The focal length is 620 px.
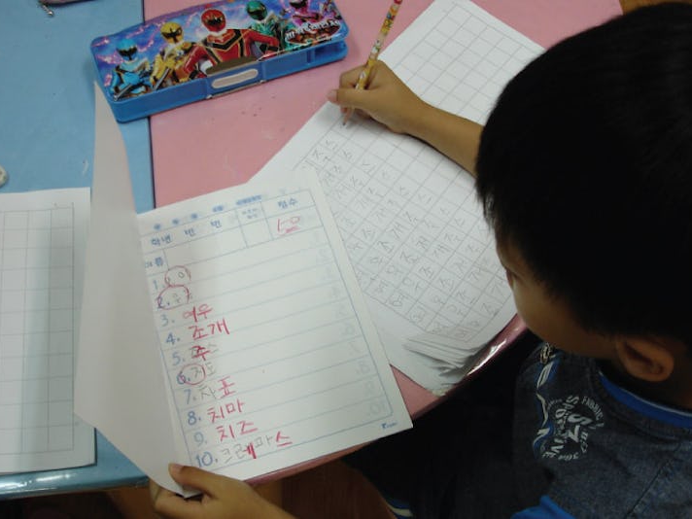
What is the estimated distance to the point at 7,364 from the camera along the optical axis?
1.95 feet

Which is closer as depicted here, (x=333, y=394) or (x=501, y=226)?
(x=501, y=226)

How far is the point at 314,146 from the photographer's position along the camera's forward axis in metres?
0.75

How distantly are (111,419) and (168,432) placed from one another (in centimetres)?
12

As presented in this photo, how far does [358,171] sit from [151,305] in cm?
28

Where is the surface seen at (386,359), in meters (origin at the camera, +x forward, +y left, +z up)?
(0.63, -0.04, -0.10)

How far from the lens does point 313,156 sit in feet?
2.42

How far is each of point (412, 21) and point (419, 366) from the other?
1.60ft

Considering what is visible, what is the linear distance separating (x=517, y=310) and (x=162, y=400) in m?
0.35

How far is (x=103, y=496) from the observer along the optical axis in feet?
3.79

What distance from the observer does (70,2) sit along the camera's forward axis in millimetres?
814

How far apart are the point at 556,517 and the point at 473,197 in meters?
0.35

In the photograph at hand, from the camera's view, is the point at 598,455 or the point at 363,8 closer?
the point at 598,455

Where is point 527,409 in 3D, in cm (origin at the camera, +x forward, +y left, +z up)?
(74, -22, -18)

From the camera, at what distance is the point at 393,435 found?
33.7 inches

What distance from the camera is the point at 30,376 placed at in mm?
590

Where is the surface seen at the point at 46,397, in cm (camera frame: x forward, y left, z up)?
(58, 28, -13)

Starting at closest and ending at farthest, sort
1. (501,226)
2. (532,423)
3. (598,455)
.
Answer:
(501,226), (598,455), (532,423)

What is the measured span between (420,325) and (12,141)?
0.52m

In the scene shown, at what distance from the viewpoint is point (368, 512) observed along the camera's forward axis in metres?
1.18

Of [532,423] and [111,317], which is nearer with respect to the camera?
[111,317]

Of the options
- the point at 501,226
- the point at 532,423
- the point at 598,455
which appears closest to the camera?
the point at 501,226

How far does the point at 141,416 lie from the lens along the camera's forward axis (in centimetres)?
52
